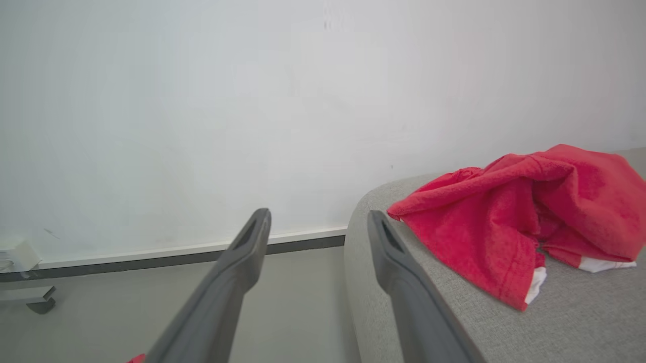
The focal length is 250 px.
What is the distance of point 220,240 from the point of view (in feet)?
2.475

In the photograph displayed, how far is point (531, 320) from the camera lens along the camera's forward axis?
0.180 metres

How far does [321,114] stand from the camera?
584mm

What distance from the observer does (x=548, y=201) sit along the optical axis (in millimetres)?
199

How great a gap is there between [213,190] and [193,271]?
0.931 feet

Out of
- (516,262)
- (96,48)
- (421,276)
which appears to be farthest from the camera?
(96,48)

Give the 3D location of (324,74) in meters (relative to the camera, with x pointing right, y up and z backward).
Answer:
(0.008, 0.278, -0.542)

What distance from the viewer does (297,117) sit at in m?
0.586

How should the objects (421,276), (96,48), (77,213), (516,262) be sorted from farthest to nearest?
(77,213) → (96,48) → (516,262) → (421,276)

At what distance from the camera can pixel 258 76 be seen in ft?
1.762

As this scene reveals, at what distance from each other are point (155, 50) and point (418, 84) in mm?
572

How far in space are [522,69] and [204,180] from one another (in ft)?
2.713

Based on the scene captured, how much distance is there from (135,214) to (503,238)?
0.842m

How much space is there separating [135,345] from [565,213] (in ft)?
2.684

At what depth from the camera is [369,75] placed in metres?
0.547

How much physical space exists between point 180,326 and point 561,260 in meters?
0.287

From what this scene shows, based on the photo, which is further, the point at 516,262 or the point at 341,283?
the point at 341,283

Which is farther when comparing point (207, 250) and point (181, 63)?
point (207, 250)

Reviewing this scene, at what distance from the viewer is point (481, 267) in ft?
0.714

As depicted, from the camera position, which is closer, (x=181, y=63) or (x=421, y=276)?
(x=421, y=276)

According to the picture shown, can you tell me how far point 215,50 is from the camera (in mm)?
507

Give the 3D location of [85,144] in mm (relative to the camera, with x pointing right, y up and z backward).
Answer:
(-581, 138, -585)

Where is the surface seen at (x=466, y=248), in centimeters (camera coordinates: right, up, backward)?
(14.0, -4.6, -23.6)
